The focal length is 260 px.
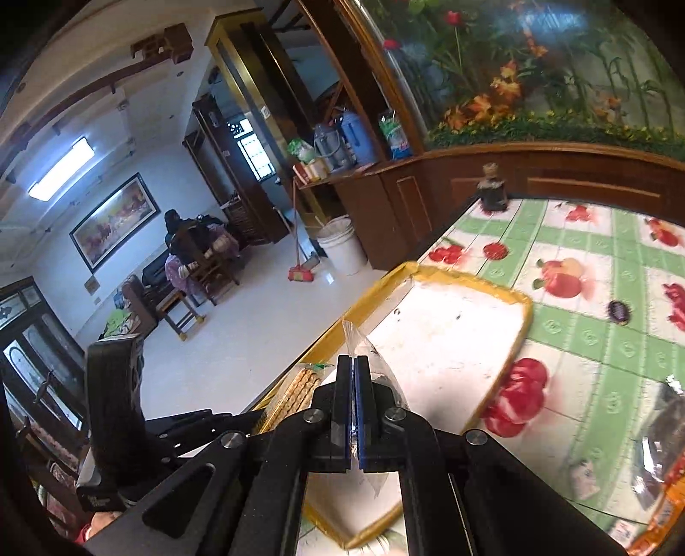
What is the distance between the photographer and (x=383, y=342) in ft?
1.061

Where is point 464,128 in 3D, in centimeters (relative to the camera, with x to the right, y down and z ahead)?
(54.2, -78.4, 97.6)

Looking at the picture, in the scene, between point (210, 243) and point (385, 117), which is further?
point (210, 243)

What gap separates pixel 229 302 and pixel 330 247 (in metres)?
1.505

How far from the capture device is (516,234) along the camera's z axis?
375 mm

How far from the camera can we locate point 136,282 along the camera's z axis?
11.209ft

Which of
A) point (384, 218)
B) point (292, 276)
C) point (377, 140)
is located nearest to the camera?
point (377, 140)

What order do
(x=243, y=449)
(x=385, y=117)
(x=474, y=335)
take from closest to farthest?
1. (x=243, y=449)
2. (x=474, y=335)
3. (x=385, y=117)

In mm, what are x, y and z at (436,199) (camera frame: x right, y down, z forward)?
(479, -531, 1344)

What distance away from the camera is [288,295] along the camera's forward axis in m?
2.243

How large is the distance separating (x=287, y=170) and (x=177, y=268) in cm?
185.3

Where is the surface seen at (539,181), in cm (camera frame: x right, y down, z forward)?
(81.4, -48.9, 83.8)

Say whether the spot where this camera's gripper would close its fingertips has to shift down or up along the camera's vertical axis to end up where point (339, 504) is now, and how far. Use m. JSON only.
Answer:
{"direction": "down", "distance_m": 0.155}

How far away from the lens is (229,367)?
176.8cm

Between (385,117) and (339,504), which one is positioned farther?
(385,117)

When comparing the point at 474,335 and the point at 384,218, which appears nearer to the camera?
the point at 474,335

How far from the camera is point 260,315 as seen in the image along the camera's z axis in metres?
2.175

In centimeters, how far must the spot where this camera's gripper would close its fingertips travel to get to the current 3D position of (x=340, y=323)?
18.4

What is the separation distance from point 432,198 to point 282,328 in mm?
1338

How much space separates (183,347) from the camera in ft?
7.853

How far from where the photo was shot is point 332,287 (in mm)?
2027

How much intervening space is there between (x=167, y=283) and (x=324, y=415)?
15.242ft

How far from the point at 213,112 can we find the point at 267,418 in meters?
3.980

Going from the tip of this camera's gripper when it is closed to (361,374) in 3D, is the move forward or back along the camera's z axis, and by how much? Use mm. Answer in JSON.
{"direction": "back", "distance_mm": 22}

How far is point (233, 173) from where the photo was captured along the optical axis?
10.187ft

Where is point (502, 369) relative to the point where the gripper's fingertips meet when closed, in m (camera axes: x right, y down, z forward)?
(0.127, 0.026, 0.059)

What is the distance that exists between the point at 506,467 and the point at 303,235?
281.4 centimetres
